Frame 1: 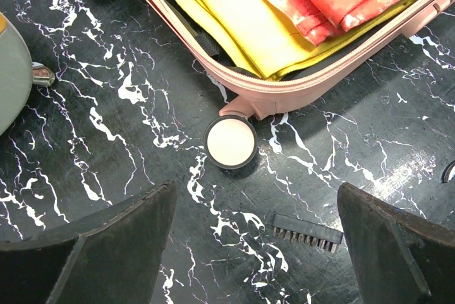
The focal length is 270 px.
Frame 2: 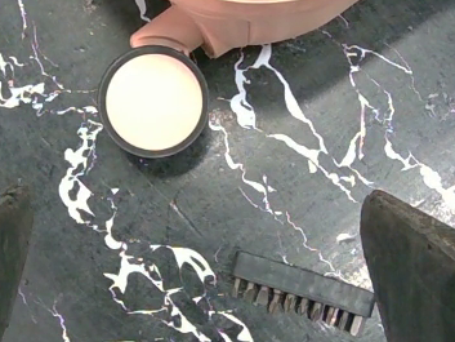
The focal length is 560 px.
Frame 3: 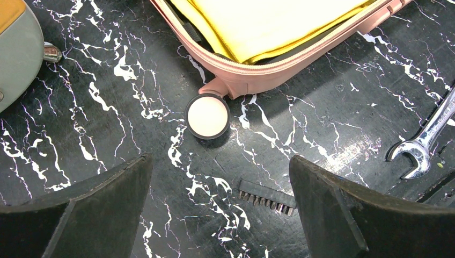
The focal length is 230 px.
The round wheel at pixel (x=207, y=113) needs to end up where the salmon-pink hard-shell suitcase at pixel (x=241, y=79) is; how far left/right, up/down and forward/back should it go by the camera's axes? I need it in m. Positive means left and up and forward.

(-0.04, +0.03, -0.04)

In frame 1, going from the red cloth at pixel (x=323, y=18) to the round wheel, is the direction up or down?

down

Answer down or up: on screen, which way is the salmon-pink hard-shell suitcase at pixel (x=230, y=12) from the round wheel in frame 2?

up

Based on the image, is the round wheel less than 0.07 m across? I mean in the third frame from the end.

yep

